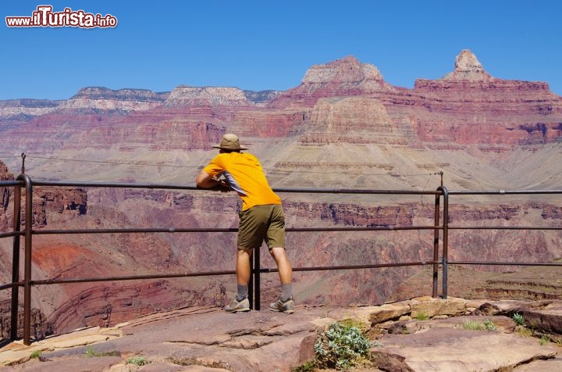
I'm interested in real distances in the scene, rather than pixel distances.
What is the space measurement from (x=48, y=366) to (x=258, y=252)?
2.70 meters

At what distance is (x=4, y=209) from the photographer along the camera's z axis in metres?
63.3

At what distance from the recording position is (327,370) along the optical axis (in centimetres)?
575

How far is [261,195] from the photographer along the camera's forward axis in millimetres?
7086

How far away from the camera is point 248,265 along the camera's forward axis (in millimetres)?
7223

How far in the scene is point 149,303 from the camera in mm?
51312

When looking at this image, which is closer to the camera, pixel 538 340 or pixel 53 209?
pixel 538 340

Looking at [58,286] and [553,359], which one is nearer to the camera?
[553,359]

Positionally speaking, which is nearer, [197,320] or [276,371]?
[276,371]

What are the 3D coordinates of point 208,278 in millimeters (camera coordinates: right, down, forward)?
(-6715, 8603, 66750)

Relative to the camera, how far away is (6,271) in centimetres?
4800

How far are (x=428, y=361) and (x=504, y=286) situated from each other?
858 inches

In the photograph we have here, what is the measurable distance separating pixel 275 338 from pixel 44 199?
222 ft

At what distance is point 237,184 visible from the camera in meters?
7.06

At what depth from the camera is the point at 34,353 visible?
19.5 feet

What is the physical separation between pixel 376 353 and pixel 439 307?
256 cm

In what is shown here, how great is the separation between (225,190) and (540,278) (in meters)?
22.6

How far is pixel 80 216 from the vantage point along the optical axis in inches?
3044

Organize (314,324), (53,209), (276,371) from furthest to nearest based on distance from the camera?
(53,209) → (314,324) → (276,371)

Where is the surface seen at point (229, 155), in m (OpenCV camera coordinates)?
(-0.51, -0.31, 7.17)

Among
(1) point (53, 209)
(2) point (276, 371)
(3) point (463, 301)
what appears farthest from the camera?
(1) point (53, 209)

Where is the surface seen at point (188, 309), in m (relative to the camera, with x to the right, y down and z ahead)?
(-1.07, 1.43, 8.30)

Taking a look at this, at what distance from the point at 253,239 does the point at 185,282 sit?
53533 millimetres
